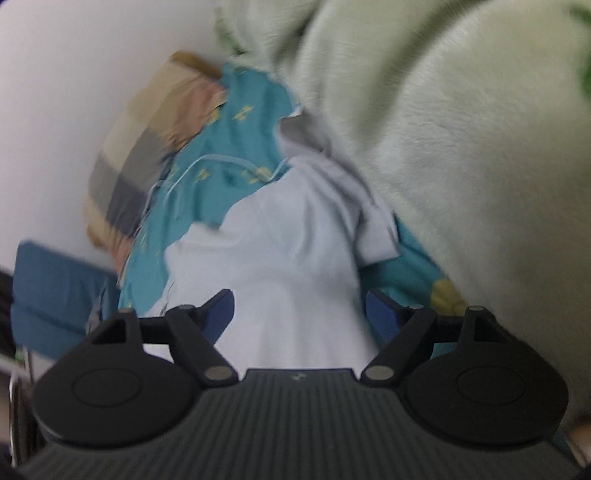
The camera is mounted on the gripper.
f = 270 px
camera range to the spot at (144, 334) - 7.9cm.
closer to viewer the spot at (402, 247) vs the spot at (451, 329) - The spot at (451, 329).
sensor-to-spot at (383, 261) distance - 21.0cm.
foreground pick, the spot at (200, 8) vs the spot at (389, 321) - The spot at (389, 321).
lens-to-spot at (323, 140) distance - 24.2cm.
